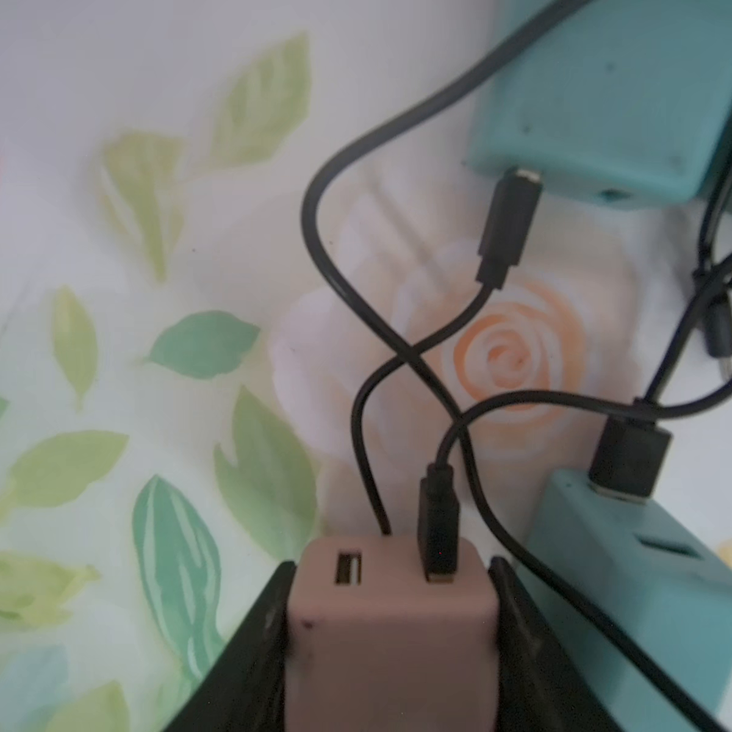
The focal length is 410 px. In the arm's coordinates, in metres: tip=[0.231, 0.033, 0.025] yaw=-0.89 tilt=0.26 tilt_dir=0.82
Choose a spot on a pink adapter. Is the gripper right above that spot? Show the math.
Pink adapter: at (380, 640)
Spot straight below the gripper: (397, 541)
Offset right in the picture ≈ -0.002 m
Offset up in the picture ≈ 0.008 m (measured parallel to the ground, though from here the point appears below the landing spot)
Picture right, in the arm's axes = (cos(yaw), sin(yaw)) = (cos(-0.89), sin(-0.89)) = (0.629, -0.777)
Picture up, in the arm's axes = (-sin(yaw), cos(yaw)) = (0.777, 0.629)
Move = offset right * picture right + offset up * picture up = -0.002 * (0.629, -0.777) + 0.008 * (0.777, 0.629) = (0.005, 0.007) m
Target = tip + move = (0.231, 0.033) + (0.005, 0.007) = (0.236, 0.040) m
Distance to move = sqrt(0.005^2 + 0.007^2) = 0.009 m
Lined up (within 0.02 m)? 0.009 < 0.02, so yes
